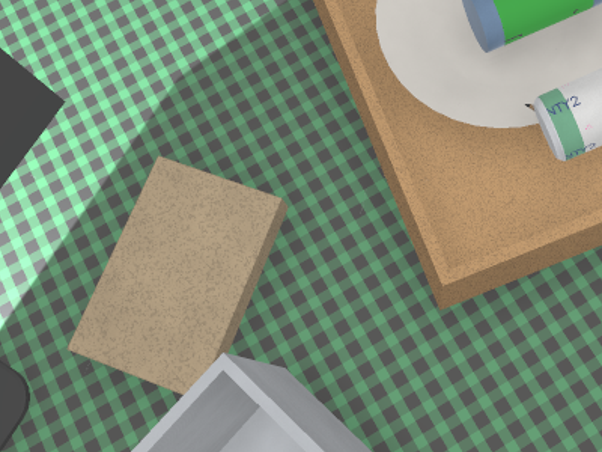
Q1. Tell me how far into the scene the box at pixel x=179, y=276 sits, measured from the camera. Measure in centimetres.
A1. The camera is separated from the box at pixel x=179, y=276 by 56.3 centimetres.

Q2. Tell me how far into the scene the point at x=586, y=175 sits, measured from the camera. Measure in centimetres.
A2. The camera is separated from the point at x=586, y=175 by 55.1 centimetres.

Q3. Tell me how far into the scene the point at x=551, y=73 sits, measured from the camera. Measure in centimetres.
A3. The camera is separated from the point at x=551, y=73 by 57.0 centimetres.

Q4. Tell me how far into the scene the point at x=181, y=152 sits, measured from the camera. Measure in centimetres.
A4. The camera is separated from the point at x=181, y=152 by 62.0 centimetres.

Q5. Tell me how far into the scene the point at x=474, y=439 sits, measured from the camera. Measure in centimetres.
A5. The camera is separated from the point at x=474, y=439 by 52.3 centimetres.

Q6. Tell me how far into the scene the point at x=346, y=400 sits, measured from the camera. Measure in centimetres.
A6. The camera is separated from the point at x=346, y=400 by 54.7 centimetres.

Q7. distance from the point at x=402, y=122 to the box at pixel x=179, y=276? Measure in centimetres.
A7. The distance of the point at x=402, y=122 from the box at pixel x=179, y=276 is about 21.6 centimetres.

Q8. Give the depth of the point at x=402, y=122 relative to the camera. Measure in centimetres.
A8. In this image, the depth of the point at x=402, y=122 is roughly 58.9 centimetres.

